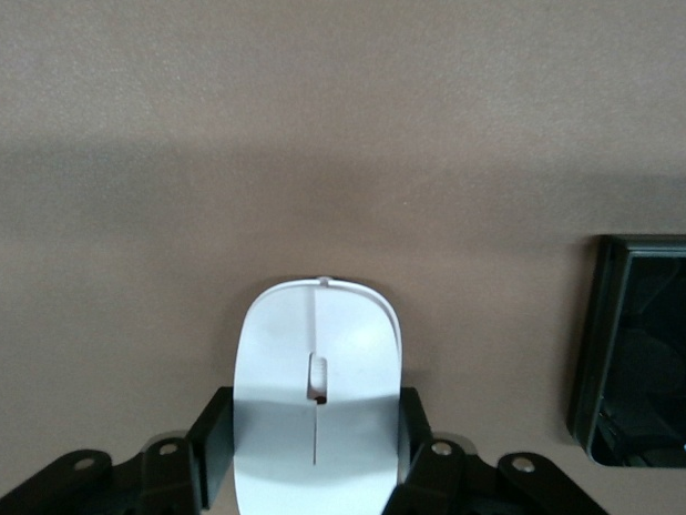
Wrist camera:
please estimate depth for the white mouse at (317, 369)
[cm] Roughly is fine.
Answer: Approximately 14 cm.
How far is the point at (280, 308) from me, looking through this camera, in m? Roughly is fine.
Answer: Approximately 0.14 m.
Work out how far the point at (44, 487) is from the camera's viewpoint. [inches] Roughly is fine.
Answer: Approximately 4 in.
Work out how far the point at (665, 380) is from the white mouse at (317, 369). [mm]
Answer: Approximately 119 mm.
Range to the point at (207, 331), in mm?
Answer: Approximately 154 mm.
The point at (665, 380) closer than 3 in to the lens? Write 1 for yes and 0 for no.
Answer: 0
